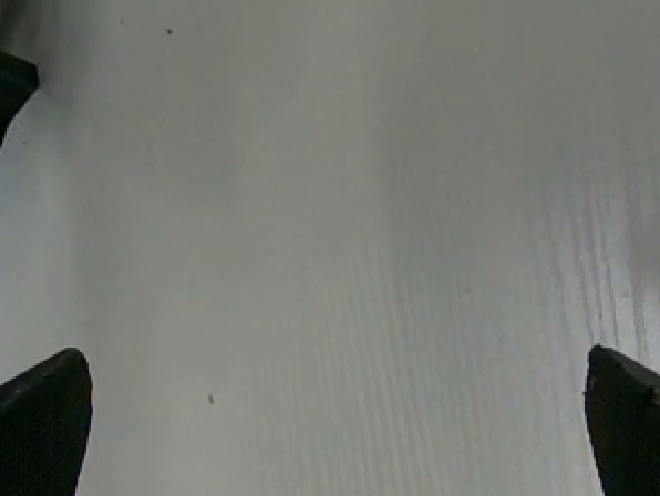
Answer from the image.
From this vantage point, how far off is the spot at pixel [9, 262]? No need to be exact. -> Around 16 inches
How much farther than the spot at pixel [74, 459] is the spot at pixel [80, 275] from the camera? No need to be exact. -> Around 9 inches
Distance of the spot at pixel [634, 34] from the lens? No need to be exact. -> Around 8 inches
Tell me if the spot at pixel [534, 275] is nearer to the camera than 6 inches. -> No
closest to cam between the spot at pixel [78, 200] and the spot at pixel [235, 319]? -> The spot at pixel [235, 319]
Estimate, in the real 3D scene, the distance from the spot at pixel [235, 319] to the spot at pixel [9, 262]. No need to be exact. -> Around 6 inches
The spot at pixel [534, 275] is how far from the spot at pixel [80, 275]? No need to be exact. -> Around 8 inches
